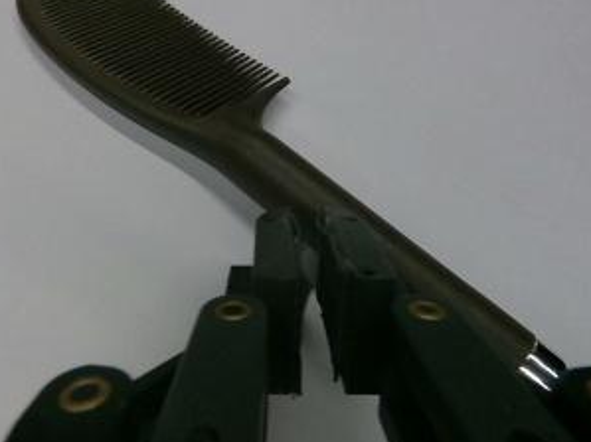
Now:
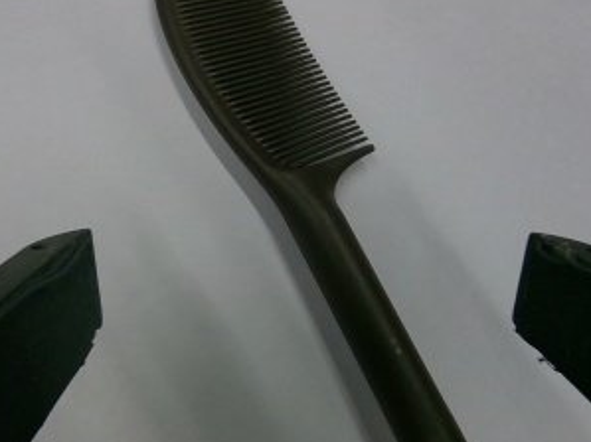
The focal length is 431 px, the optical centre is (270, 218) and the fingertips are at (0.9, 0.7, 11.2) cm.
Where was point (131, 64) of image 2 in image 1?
[10, 80]
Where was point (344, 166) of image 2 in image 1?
[265, 102]
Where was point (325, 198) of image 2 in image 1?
[249, 128]
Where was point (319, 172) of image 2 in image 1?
[235, 109]
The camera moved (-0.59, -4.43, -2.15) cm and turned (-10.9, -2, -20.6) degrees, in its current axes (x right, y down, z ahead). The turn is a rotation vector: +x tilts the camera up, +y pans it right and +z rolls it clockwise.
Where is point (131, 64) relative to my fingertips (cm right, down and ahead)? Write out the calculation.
In image 1: (10, 80)
Lens distortion: small
Corrected for the turn = (10, 80) rotated by (10.9, 2, 20.6) degrees = (89, -103)
Parallax in y = -103 - 64 = -167 px
Pixels from centre = -103 - 218 = -321 px
Depth = (focal length · move down - pixels from centre · move ahead) / parallax = (431 · (-4.43) - (-321) · (-2.15)) / (-167) = (-1909.33 - 690.15) / (-167) = -2599.48 / (-167) = 15.6 cm
Right of the camera = (x - centre x) · depth / focal length = (131 - 270) · 15.6 / 431 = -5.0 cm
Down from the camera = (y - centre y) · depth / focal length = (64 - 218) · 15.6 / 431 = -5.6 cm
Offset = (right, down, depth) - fingertips = (-5.0, -5.6, 15.6) - (0.9, 0.7, 11.2) = (-5.9, -6.3, 4.4) cm
If I closed now, would that point be between the fingertips? no
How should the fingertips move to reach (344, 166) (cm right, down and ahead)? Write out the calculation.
In image 1: (265, 102)
Lens distortion: small
Corrected for the turn = (265, 102) rotated by (10.9, 2, 20.6) degrees = (340, 19)
Parallax in y = 19 - 166 = -147 px
Pixels from centre = 19 - 218 = -199 px
Depth = (focal length · move down - pixels from centre · move ahead) / parallax = (431 · (-4.43) - (-199) · (-2.15)) / (-147) = (-1909.33 - 427.85) / (-147) = -2337.18 / (-147) = 15.9 cm
Right of the camera = (x - centre x) · depth / focal length = (344 - 270) · 15.9 / 431 = 2.7 cm
Down from the camera = (y - centre y) · depth / focal length = (166 - 218) · 15.9 / 431 = -1.9 cm
Offset = (right, down, depth) - fingertips = (2.7, -1.9, 15.9) - (0.9, 0.7, 11.2) = (1.8, -2.6, 4.7) cm
If I closed now, would that point be between the fingertips? no
